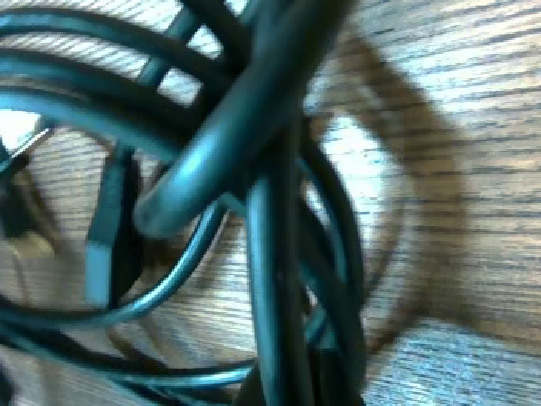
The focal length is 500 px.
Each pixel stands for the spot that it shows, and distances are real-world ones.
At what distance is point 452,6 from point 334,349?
6.7 centimetres

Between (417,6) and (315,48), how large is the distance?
4.2 cm

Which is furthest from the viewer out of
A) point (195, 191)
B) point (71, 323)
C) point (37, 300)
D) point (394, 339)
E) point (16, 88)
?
point (37, 300)

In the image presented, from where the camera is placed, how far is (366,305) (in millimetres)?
113

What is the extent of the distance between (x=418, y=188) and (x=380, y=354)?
0.040 m

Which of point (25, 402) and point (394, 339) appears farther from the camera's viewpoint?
point (25, 402)

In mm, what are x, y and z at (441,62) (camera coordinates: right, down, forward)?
(32, -26, 91)

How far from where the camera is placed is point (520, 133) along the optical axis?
0.085 m

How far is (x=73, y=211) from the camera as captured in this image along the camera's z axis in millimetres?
185

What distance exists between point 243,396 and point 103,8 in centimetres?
12.5

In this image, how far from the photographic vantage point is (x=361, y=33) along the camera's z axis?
100 millimetres

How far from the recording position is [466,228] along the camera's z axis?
94 mm

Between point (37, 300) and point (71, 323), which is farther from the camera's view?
point (37, 300)

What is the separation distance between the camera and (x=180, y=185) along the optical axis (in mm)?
65

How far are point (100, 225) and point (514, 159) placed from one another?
0.364ft

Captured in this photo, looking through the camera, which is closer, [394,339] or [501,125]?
[501,125]

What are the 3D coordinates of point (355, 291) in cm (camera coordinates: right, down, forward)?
(1.8, 1.8, 10.4)

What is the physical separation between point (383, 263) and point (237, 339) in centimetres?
5.4

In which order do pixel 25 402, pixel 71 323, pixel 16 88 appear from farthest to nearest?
pixel 25 402, pixel 71 323, pixel 16 88

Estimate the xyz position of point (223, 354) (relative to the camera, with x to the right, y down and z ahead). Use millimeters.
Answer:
(-13, 44, 148)

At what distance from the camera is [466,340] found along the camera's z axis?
0.099 meters

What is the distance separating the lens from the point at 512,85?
3.30 inches

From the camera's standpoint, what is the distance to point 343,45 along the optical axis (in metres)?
0.103
